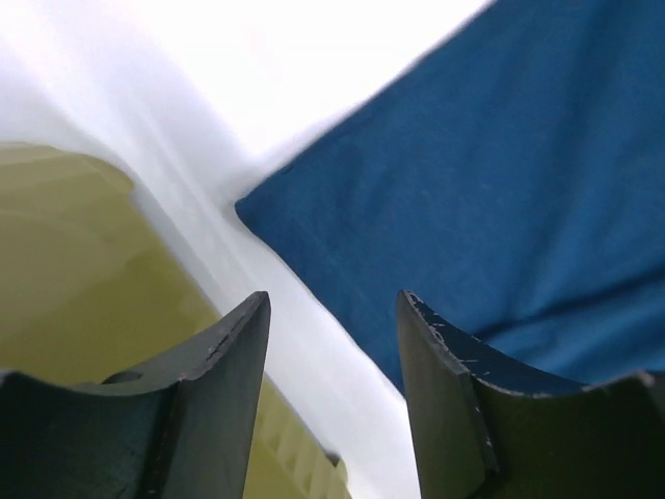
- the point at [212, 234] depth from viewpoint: 0.259 metres
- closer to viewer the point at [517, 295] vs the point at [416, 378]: the point at [416, 378]
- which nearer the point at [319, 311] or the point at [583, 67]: the point at [583, 67]
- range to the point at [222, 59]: 0.224 metres
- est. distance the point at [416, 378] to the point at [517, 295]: 0.160 metres
